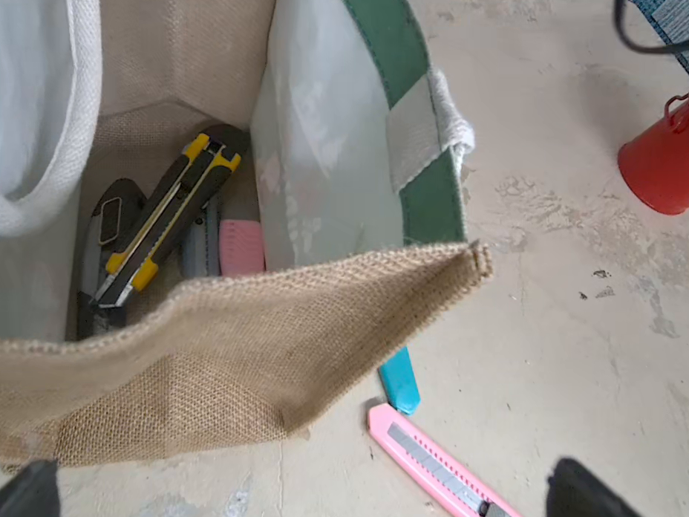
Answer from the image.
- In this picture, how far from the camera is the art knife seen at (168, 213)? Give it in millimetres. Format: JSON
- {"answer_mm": 350}
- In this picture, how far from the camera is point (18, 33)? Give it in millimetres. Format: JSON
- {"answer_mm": 194}
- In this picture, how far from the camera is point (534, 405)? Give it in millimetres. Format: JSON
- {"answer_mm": 430}
